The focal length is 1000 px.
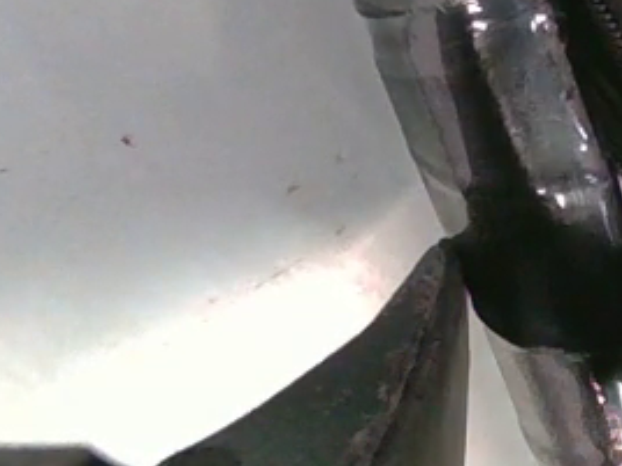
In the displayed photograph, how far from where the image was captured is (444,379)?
97 millimetres

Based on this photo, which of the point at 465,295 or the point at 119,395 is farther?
the point at 119,395

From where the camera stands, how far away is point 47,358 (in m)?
0.152

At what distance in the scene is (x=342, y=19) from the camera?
151 mm

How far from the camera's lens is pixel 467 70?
12.0 centimetres

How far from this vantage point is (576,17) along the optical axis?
12.6 centimetres

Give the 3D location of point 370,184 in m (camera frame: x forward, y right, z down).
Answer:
(0.161, 0.010, -0.008)

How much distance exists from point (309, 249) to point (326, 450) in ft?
0.264

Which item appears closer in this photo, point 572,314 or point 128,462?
point 572,314

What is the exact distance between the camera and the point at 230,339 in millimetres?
160

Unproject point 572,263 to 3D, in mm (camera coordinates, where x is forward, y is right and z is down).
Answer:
(129, 34, 4)

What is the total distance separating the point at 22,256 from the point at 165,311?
0.021 meters

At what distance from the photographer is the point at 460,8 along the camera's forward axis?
0.117 meters

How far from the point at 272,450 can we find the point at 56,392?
0.079 m

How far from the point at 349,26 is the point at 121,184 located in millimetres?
39

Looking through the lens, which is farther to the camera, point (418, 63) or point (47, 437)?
point (47, 437)

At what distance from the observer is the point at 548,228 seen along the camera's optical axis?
0.419 ft

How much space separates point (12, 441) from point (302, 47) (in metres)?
0.068

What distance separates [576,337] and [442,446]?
0.149 ft

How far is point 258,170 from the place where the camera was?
15.4 cm

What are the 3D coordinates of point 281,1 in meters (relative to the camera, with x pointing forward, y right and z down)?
(0.148, -0.004, -0.034)
